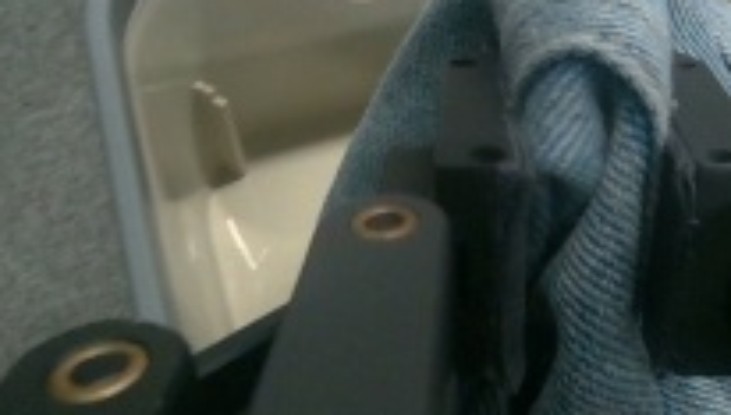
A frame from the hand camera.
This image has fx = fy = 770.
- the depth at the denim at (580, 136)? Answer in centimetres.
- 8.9 cm
- distance from camera to the tub at (125, 47)? Answer in centimetres.
- 16.6 cm
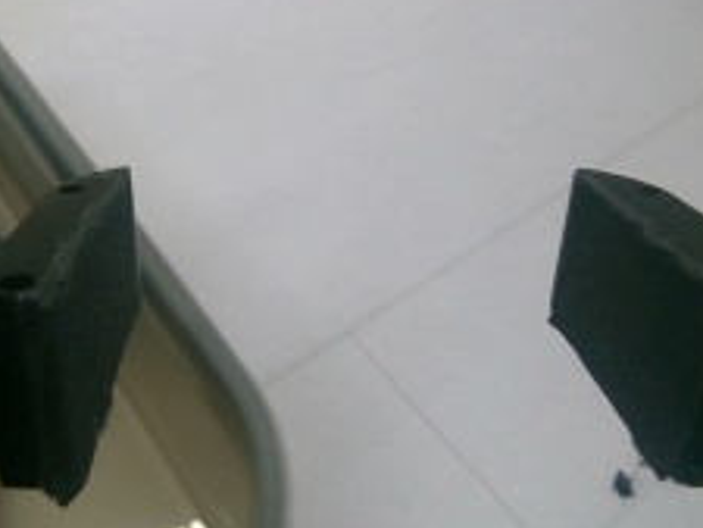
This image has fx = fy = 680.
- the depth at pixel (45, 67)? Answer in centimetres.
- 28.5 cm
- distance from camera to pixel (495, 260)? Answer in centimetres.
- 24.6 cm
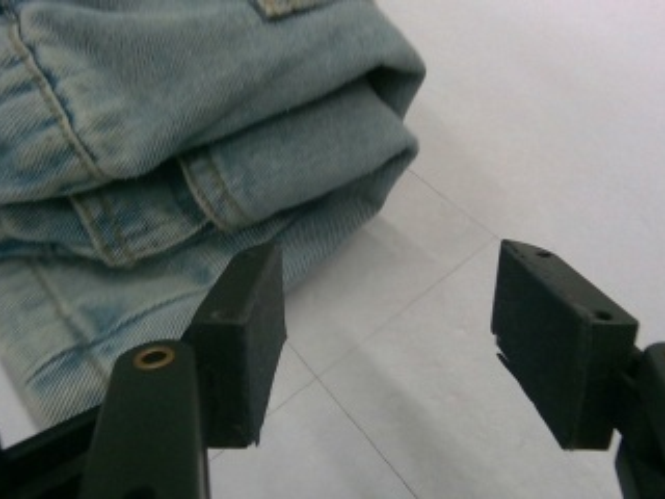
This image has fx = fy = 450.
- the depth at pixel (397, 383)? Answer in centimetres.
- 14.8 cm
- distance from camera to pixel (451, 281)? Answer in centimetres.
- 17.1 cm
